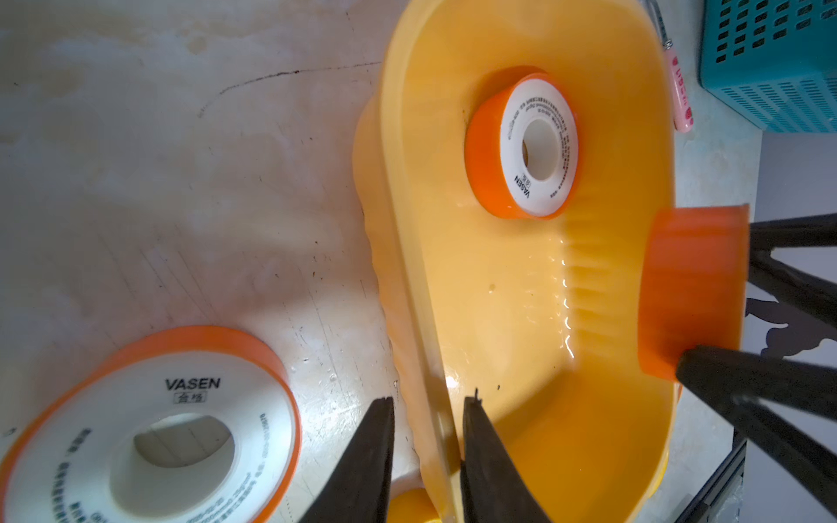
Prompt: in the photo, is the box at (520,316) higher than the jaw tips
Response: Yes.

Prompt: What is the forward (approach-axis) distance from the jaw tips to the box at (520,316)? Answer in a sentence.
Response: Projected onto the approach axis, the distance from the fingertips to the box at (520,316) comes to 8.9 cm.

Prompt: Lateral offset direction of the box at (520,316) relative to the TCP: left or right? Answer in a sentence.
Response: To center on the box at (520,316), the arm must translate right.

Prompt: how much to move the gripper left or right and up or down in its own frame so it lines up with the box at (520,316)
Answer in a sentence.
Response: The in-plane displacement from the gripper axis to the box at (520,316) amounts to 6.4 cm right and 3.2 cm down.

